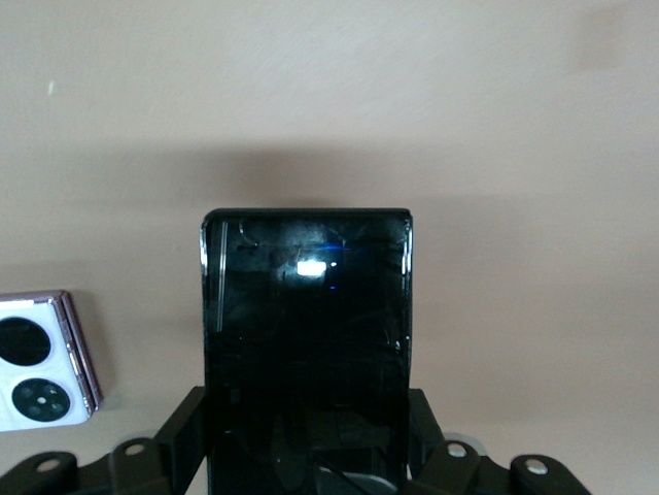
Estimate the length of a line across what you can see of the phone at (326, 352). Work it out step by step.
True size ≈ 7.0 cm
Endpoints: (205, 352), (410, 352)
Apparent size = 410 - 205 = 205 px
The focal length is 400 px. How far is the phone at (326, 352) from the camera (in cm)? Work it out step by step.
Depth = focal length * true size / apparent size = 400 * 7.0 / 205 = 13.7 cm
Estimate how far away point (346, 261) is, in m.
0.131
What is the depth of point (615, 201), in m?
0.235
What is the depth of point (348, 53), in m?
0.199
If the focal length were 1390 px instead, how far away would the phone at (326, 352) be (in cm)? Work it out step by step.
Depth = focal length * true size / apparent size = 1390 * 7.0 / 205 = 47.5 cm
